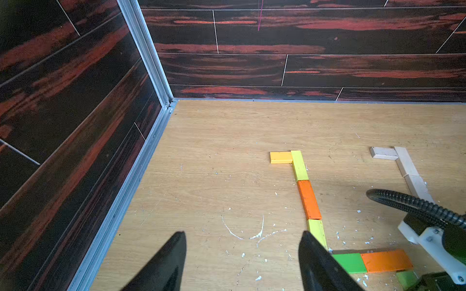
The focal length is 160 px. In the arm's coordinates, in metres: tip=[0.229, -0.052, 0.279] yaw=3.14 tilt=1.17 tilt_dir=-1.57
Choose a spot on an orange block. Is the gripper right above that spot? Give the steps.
Orange block: pixel (306, 192)
Going straight down, the gripper lands at: (238, 276)
Error right in the image ≈ 0.163 m
Error up in the image ≈ 0.151 m
Image right, in the arm's axes = (cos(yaw), sin(yaw)) = (cos(3.14), sin(3.14)) = (-1.000, 0.002)
Image up, in the arm's axes = (-sin(yaw), cos(yaw)) = (-0.002, -1.000)
Move = error right * image right + error up * image up = 0.163 * (-1.000, 0.002) + 0.151 * (-0.002, -1.000) = (-0.163, -0.151) m
Goal = tip + move = (0.229, -0.052) + (-0.163, -0.151) = (0.066, -0.203) m
Distance to move = sqrt((-0.163)^2 + (-0.151)^2) = 0.222 m
Lined up (within 0.02 m)? 0.222 >= 0.02, so no
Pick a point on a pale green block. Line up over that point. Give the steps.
Pale green block: pixel (298, 162)
Going straight down, the gripper lands at: (238, 276)
Error right in the image ≈ 0.162 m
Error up in the image ≈ 0.232 m
Image right, in the arm's axes = (cos(yaw), sin(yaw)) = (cos(3.14), sin(3.14)) = (-1.000, 0.002)
Image up, in the arm's axes = (-sin(yaw), cos(yaw)) = (-0.002, -1.000)
Move = error right * image right + error up * image up = 0.162 * (-1.000, 0.002) + 0.232 * (-0.002, -1.000) = (-0.162, -0.232) m
Goal = tip + move = (0.229, -0.052) + (-0.162, -0.232) = (0.067, -0.284) m
Distance to move = sqrt((-0.162)^2 + (-0.232)^2) = 0.283 m
Lined up before moving (within 0.02 m)? 0.283 >= 0.02, so no
